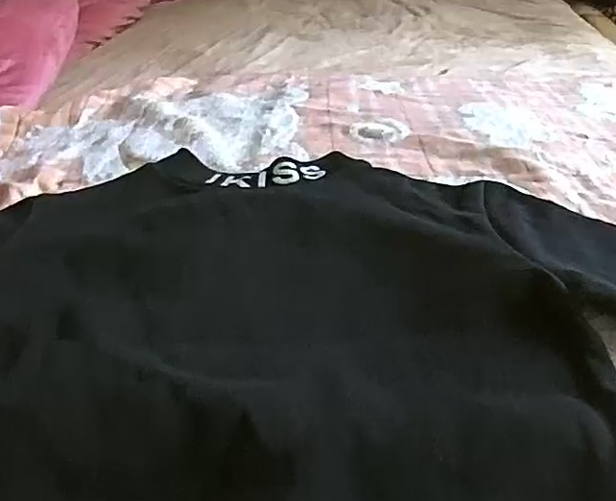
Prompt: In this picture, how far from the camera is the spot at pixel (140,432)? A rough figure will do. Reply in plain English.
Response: About 0.24 m.

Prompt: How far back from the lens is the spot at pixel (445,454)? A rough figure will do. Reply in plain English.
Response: It's roughly 0.22 m from the lens.

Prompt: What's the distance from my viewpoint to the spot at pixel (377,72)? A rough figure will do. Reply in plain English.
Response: Estimated at 0.78 m.

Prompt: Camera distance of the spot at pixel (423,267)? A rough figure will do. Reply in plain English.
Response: I'd estimate 0.34 m.

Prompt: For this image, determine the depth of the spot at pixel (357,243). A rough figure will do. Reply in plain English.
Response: Approximately 0.37 m.

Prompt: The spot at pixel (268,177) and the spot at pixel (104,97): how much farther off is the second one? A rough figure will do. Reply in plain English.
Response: That's about 0.28 m.

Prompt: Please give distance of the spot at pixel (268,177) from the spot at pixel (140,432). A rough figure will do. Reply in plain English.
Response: I'd say 0.25 m.

